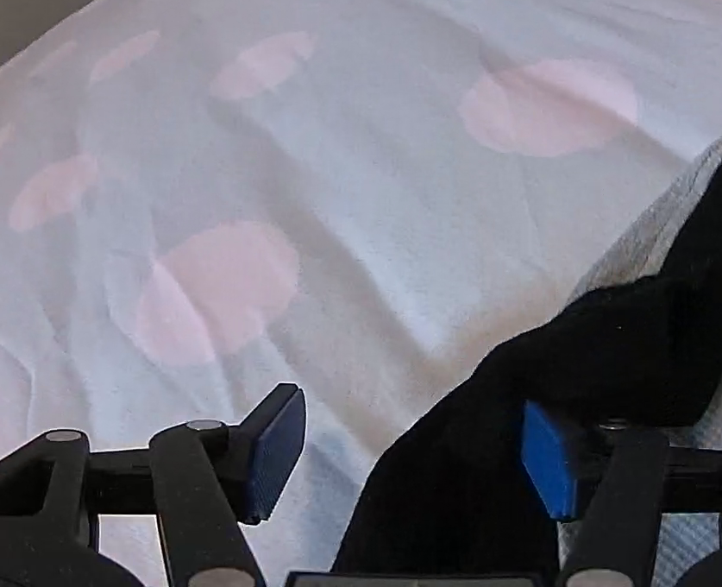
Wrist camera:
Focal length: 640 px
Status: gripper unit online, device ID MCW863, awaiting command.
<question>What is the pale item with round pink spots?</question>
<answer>A spotted cloth or sheet</answer>
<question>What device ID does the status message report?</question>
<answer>The status message reports device ID MCW863.</answer>
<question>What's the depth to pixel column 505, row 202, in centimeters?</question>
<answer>20.6 cm.</answer>
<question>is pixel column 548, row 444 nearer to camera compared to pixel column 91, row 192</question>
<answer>Yes.</answer>
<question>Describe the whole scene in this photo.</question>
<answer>A black gripper is open above a wrinkled, pale fabric surface decorated with pink spots. A piece of black fabric lies at the right, partly between the gripper's fingers, with some grey fabric beside it.</answer>
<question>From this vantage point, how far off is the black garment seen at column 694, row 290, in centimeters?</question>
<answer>13.4 cm.</answer>
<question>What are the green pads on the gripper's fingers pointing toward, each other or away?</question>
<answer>The pads are blue, not green, and they face each other.</answer>
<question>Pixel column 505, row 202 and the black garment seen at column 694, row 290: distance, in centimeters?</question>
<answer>8.3 cm.</answer>
